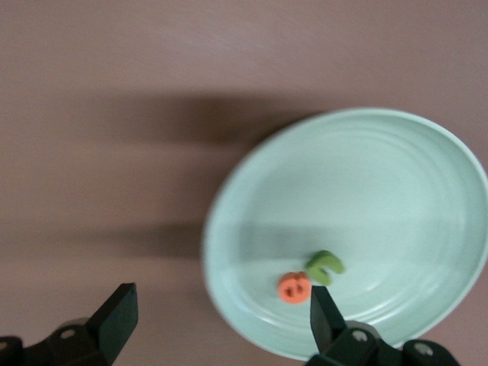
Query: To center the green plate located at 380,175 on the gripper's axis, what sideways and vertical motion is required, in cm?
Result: right by 10.6cm / up by 6.0cm
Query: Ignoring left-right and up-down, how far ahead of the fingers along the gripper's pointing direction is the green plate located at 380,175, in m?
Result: 0.048m
